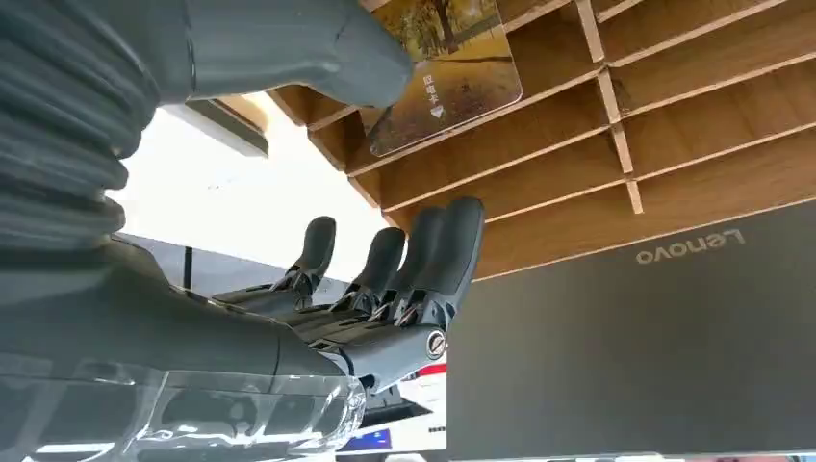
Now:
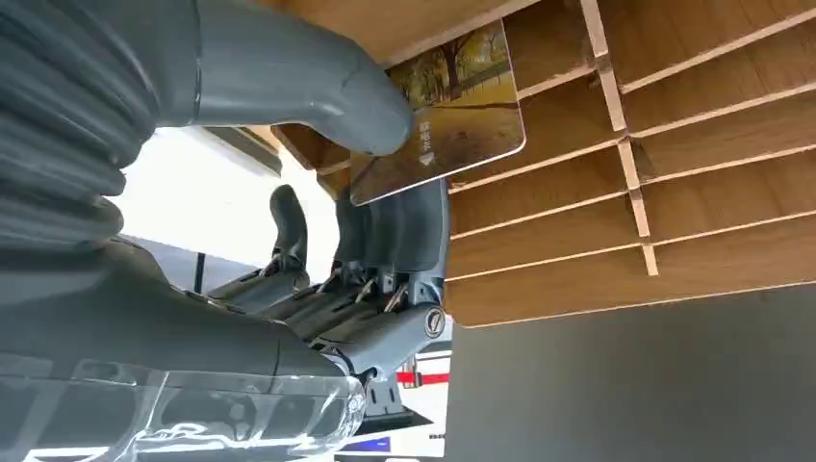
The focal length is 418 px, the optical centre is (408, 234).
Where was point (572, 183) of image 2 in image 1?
[557, 124]
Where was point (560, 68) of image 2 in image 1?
[539, 2]
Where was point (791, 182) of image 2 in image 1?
[761, 108]
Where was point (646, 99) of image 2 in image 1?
[621, 26]
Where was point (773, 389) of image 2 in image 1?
[757, 323]
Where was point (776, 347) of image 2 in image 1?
[758, 285]
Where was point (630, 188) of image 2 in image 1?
[612, 122]
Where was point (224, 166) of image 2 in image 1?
[214, 147]
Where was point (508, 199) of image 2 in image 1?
[497, 145]
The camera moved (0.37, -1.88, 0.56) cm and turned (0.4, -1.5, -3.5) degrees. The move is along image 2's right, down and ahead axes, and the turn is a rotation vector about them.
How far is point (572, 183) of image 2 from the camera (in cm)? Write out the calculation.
In image 1: (557, 124)
Lens distortion: small
Corrected for the turn = (557, 124) rotated by (-0.4, 1.5, 3.5) degrees = (576, 136)
Shift in y = 136 − 183 = -47 px
Pixels from centre = 136 − 234 = -98 px
Depth = (focal length × move down − pixels from centre × move ahead) / shift = (418 × (-1.88) − (-98) × 0.56) / (-47) = (-785.84 − (-54.88)) / (-47) = -730.96 / (-47) = 15.6 cm
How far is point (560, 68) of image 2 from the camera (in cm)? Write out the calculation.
In image 1: (539, 2)
Lens distortion: small
Corrected for the turn = (539, 2) rotated by (-0.4, 1.5, 3.5) degrees = (565, 13)
Shift in y = 13 − 68 = -55 px
Pixels from centre = 13 − 234 = -221 px
Depth = (focal length × move down − pixels from centre × move ahead) / shift = (418 × (-1.88) − (-221) × 0.56) / (-55) = (-785.84 − (-123.76)) / (-55) = -662.08 / (-55) = 12.0 cm
